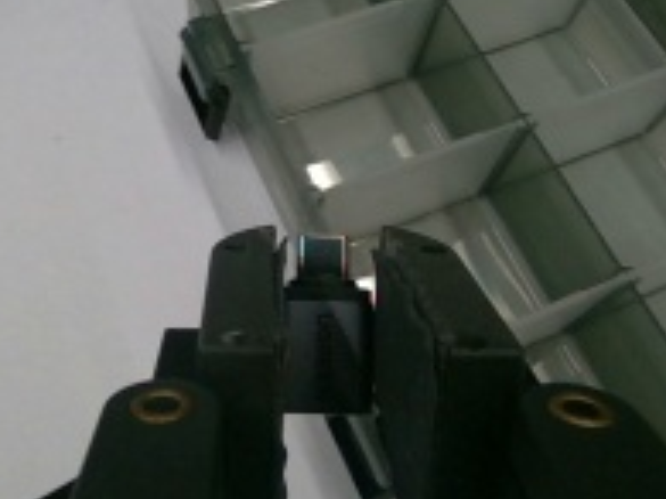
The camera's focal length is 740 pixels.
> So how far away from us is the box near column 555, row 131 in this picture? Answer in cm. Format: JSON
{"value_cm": 21.9}
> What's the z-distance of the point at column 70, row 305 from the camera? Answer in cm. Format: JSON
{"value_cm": 20.8}
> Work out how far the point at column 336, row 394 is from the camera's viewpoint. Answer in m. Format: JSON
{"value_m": 0.090}
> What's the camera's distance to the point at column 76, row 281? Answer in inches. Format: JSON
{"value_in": 8.3}
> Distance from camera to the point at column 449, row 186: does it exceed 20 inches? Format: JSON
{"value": false}
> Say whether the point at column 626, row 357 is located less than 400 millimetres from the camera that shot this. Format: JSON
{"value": true}
